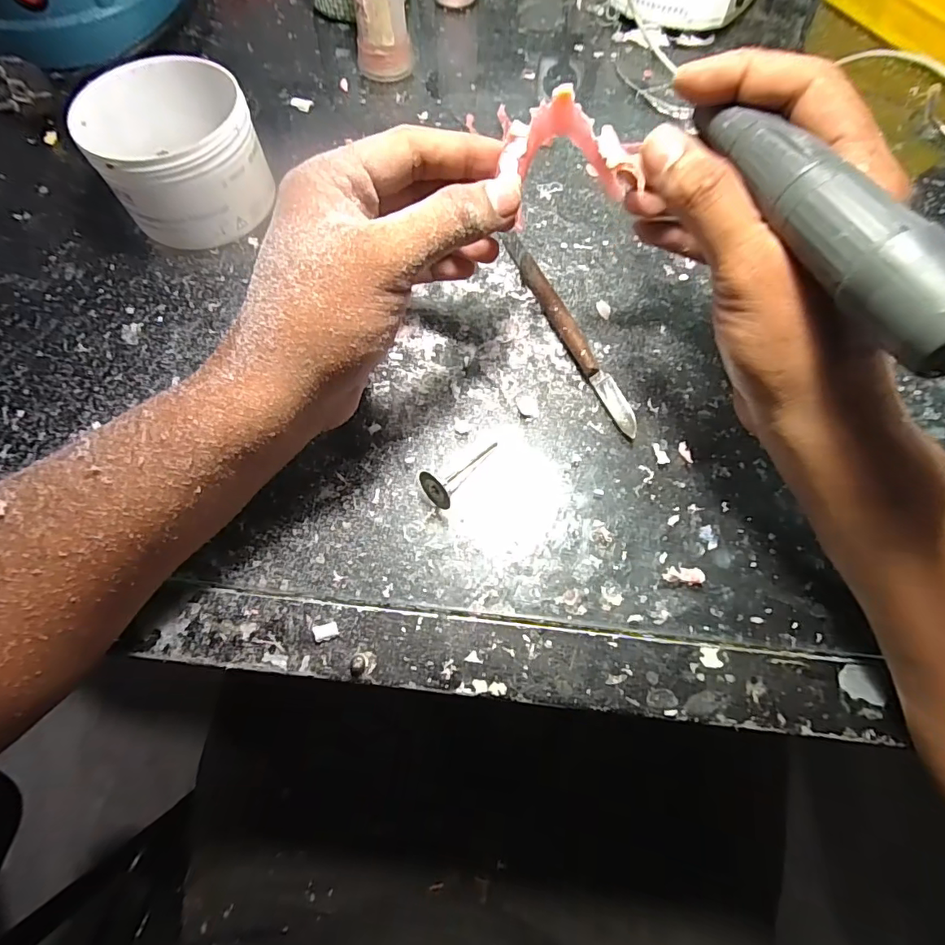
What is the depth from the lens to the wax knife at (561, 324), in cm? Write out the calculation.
Edge pixels: (505, 235), (635, 436)
Actual size parallel to the image plane ≈ 13.7 cm
Size in the image = √((635 − 505)² + (436 − 235)²) = 239 px
Focal length ≈ 490 px
Depth = focal length × actual size ÷ size in the image = 490 × 13.7 ÷ 239 = 28.1 cm
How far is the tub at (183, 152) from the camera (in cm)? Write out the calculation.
Edge pixels: (139, 58), (206, 250)
Actual size parallel to the image plane ≈ 12.2 cm
Size in the image = √((206 − 139)² + (250 − 58)²) = 203 px
Depth = focal length × actual size ÷ size in the image = 490 × 12.2 ÷ 203 = 29.4 cm
